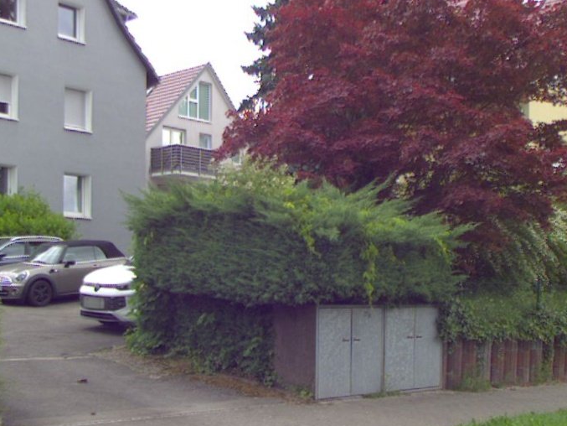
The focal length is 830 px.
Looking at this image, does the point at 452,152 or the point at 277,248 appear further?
the point at 452,152

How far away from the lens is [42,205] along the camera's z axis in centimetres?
2498

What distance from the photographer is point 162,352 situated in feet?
42.4

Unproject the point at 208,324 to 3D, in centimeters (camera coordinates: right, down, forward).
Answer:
(-112, 162, 1239)

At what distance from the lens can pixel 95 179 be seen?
28494 millimetres

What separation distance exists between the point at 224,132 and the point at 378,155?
2.89 metres

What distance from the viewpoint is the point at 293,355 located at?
36.6 feet

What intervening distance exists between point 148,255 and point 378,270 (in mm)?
3819

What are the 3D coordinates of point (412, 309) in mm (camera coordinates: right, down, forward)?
(1852, 1351, 12193)

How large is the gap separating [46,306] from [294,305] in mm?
9151

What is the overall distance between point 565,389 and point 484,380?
129 centimetres

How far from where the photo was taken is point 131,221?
1340 cm

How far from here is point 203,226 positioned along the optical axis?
11930 mm

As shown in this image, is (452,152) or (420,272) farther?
(452,152)

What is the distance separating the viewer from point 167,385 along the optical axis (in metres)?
10.9

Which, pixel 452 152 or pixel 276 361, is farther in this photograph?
pixel 452 152

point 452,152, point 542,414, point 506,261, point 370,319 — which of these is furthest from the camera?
point 506,261

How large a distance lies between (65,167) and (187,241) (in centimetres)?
1659

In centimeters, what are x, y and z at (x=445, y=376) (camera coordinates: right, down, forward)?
(243, 238, 1269)

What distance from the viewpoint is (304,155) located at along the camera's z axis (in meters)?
15.3

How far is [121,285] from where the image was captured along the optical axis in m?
14.6

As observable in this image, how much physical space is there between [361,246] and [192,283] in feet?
9.05

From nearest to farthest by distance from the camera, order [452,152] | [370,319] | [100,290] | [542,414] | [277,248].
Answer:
[542,414] < [277,248] < [370,319] < [452,152] < [100,290]
